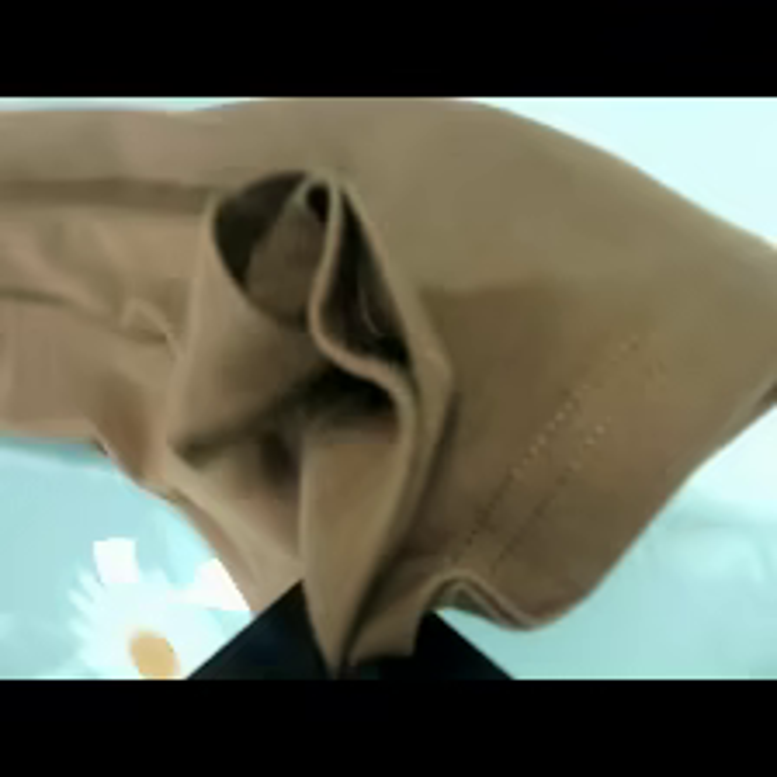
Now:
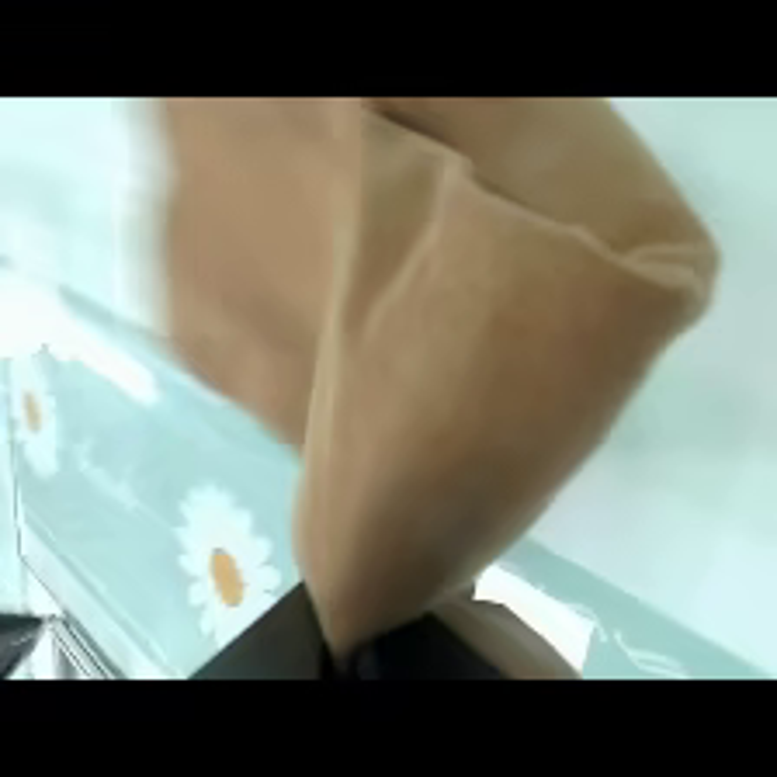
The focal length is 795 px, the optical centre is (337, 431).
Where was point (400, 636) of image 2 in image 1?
on the gripper
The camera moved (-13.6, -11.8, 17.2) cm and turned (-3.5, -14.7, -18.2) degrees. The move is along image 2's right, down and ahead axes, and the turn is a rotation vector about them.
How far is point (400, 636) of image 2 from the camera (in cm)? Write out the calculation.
Same point in image 1: it moves with the camera, so can't triangulate
Depth ≈ 14.8 cm
